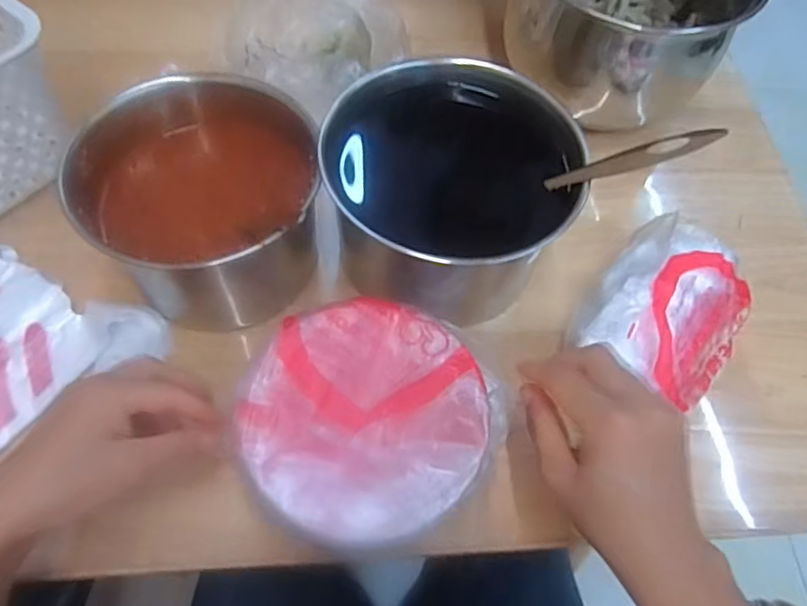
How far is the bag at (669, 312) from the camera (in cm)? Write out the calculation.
Edges: (712, 235), (631, 372)
True size ≈ 11.6 cm
Size in pixels = √((712 - 631)² + (372 - 235)²) = 159 px
Focal length ≈ 590 px
Depth = focal length · true size / size in pixels = 590 · 11.6 / 159 = 43.0 cm
